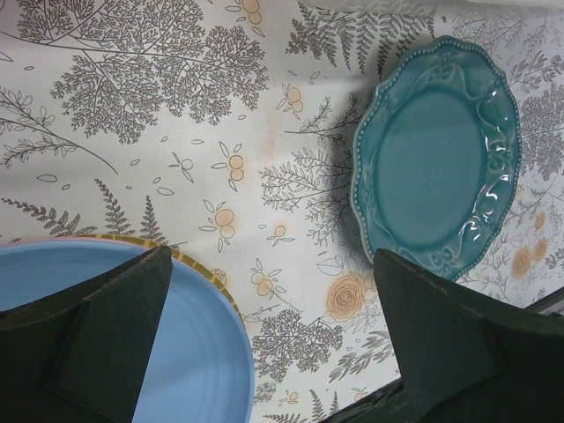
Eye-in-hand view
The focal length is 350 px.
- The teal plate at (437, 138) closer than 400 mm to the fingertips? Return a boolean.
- True
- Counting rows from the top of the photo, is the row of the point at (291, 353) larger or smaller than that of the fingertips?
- Larger
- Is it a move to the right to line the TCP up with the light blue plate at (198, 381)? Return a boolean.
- False
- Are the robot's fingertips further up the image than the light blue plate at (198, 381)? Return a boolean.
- True
